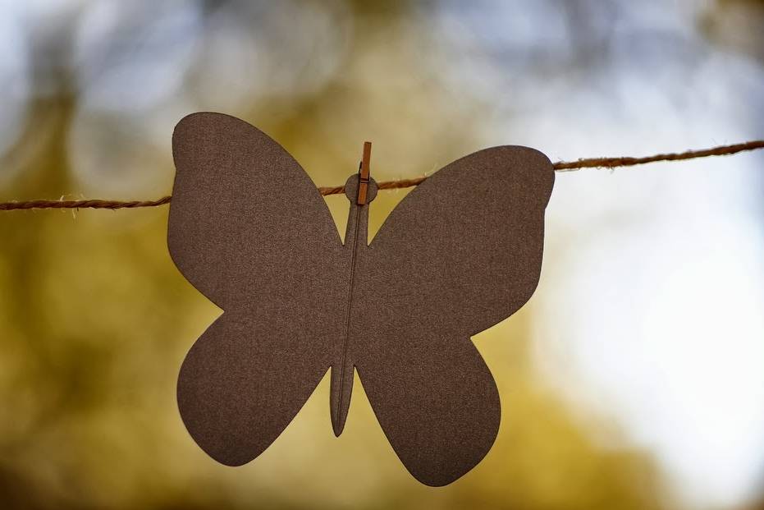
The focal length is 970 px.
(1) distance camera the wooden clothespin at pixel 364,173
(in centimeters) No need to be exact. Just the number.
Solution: 42
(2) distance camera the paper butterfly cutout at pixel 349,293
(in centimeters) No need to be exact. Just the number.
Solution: 41
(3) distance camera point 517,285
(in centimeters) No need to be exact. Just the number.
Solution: 42
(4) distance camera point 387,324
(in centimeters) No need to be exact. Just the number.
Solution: 41
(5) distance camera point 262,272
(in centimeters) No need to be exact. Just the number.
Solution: 40
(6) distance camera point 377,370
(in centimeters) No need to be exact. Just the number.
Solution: 41
